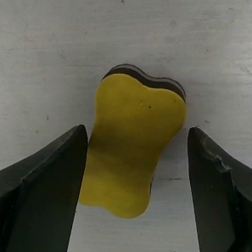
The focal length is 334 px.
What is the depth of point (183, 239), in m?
0.190
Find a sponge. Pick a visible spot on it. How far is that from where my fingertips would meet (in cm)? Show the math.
Where the fingertips would meet: pixel (136, 136), depth ≈ 14.9 cm
Sponge: pixel (129, 149), depth ≈ 14.2 cm
Ahead = object depth − fingertip depth = 14.2 − 14.9 = -0.7 cm
Right of the fingertips ≈ -0.3 cm
Down from the fingertips ≈ 0.5 cm
Straight-line distance = √(ahead² + right² + down²) = √((-0.7)² + (-0.3)² + 0.5²) = 0.9 cm
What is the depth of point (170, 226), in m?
0.187
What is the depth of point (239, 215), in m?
0.067
